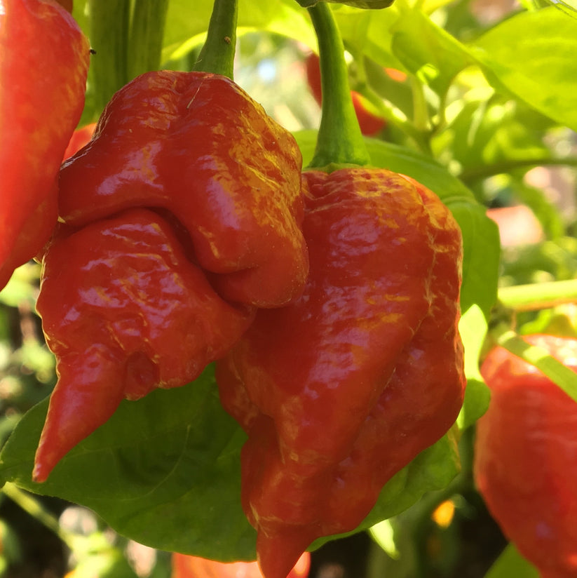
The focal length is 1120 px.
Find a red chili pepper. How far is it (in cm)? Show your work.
Position in the image: (211, 229)
Opposite edges: (43, 478), (242, 91)
Span in pixels = √((242 − 43)² + (478 − 91)²) = 435 px
Physical span ≈ 6.0 cm
Depth = focal length × physical span / span in pixels = 1120 × 6.0 / 435 = 15.4 cm
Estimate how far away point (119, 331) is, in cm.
15.2
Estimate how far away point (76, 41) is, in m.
0.149
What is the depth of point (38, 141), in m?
0.141
